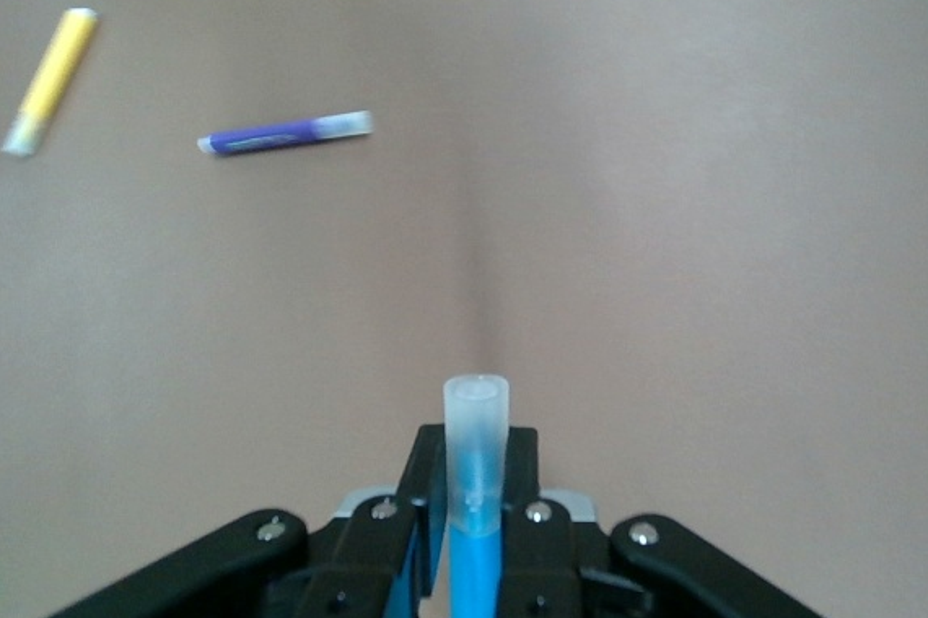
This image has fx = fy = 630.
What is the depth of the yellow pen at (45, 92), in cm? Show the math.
Real size ≈ 13.5 cm
Opposite edges: (16, 155), (84, 9)
Size in the image = √((84 − 16)² + (155 − 9)²) = 161 px
Distance = focal length × real size / size in the image = 630 × 13.5 / 161 = 52.8 cm
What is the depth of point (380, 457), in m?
0.384
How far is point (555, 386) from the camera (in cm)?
36.4
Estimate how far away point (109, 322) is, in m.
0.463
